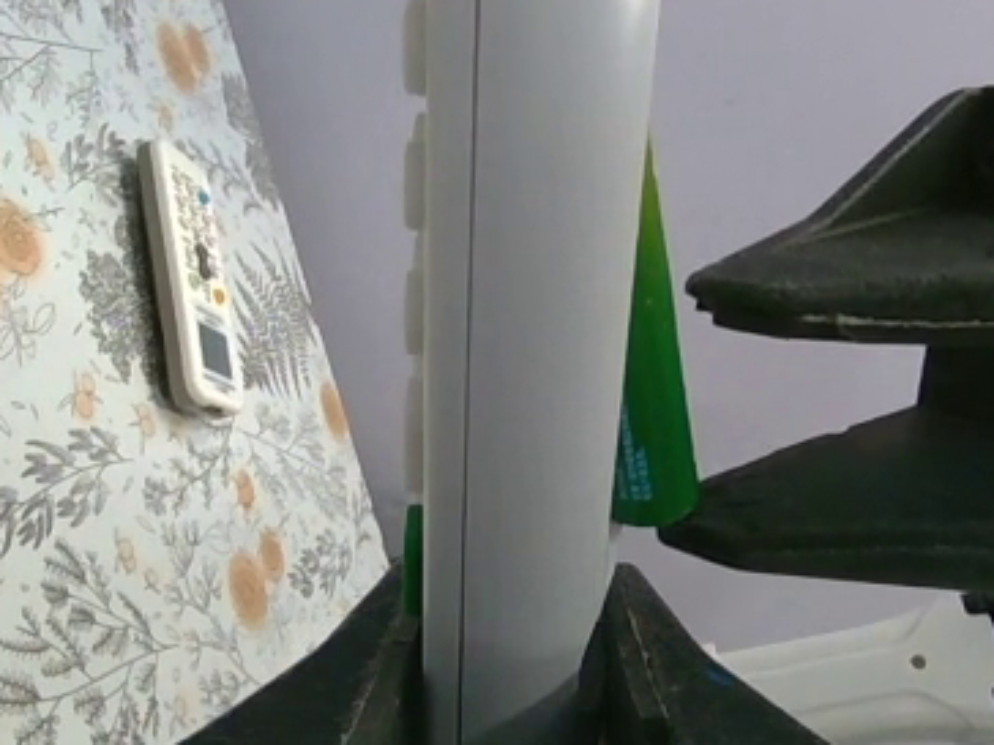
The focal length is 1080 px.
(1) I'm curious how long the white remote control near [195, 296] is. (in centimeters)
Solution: About 13.2 centimeters.
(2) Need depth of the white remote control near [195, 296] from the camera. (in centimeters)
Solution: About 50.0 centimeters.
